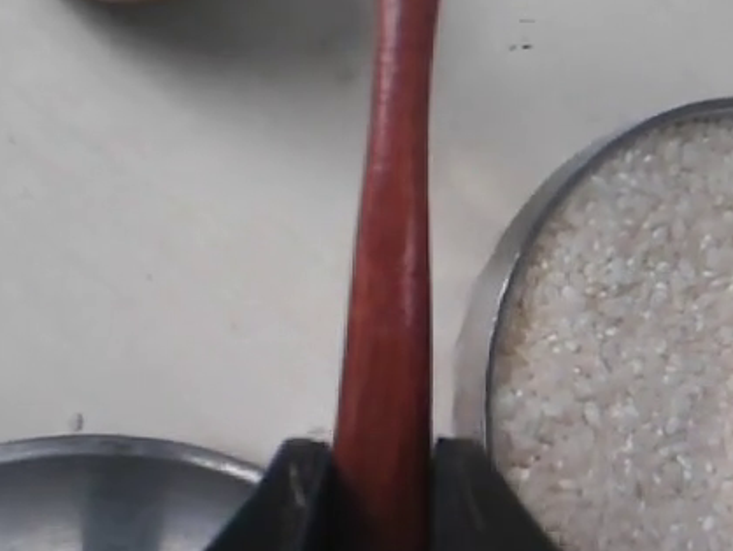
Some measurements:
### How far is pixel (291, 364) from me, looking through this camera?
In this image, the depth of pixel (291, 364) is roughly 9.1in.

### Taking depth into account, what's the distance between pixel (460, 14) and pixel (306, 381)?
Between pixel (460, 14) and pixel (306, 381), the distance is 4.4in.

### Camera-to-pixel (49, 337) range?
From where the picture was taken, pixel (49, 337) is about 8.5in away.

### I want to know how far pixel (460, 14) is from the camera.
The distance between the lens and pixel (460, 14) is 9.6in.

